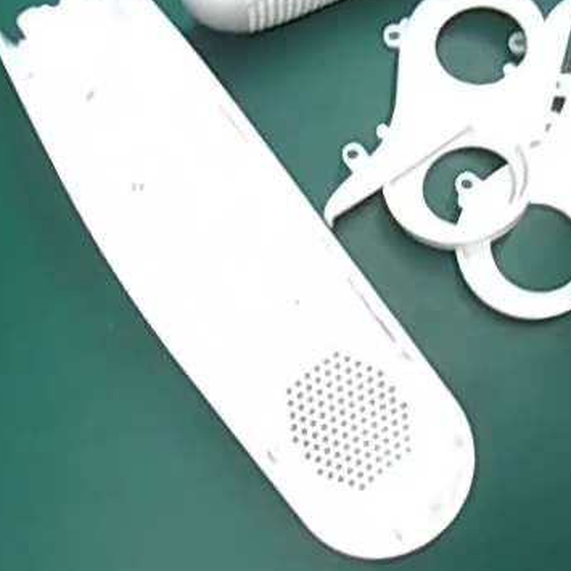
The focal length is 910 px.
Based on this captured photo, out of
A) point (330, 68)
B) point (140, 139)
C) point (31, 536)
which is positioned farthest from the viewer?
point (31, 536)

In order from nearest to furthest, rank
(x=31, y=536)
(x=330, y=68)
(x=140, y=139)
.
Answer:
(x=140, y=139) → (x=330, y=68) → (x=31, y=536)

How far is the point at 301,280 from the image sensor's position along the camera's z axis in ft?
0.84

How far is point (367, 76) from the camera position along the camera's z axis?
288 mm

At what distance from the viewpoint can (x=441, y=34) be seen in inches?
11.14

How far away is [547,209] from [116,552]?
0.33 meters

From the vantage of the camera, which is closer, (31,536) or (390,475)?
(390,475)

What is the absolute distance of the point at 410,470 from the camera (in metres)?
0.27

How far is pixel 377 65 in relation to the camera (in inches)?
11.39

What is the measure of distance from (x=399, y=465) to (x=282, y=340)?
0.166 feet

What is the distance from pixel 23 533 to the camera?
48.9 centimetres

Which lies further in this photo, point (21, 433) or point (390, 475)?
point (21, 433)

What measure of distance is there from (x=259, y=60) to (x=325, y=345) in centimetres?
9.2

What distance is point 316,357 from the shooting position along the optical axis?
0.26 metres

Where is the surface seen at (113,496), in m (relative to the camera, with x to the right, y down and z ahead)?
(-0.094, 0.115, 0.506)

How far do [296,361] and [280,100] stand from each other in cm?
8.2

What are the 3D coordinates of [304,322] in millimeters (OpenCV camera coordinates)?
(6, 10, 260)

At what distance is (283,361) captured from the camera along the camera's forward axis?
0.853 feet

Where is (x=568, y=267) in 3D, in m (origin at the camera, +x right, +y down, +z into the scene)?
(0.087, -0.005, 0.276)

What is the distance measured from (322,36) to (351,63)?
0.042 ft

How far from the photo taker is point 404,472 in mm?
265

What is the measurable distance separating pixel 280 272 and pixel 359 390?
0.04 meters

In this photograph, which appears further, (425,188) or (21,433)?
(21,433)
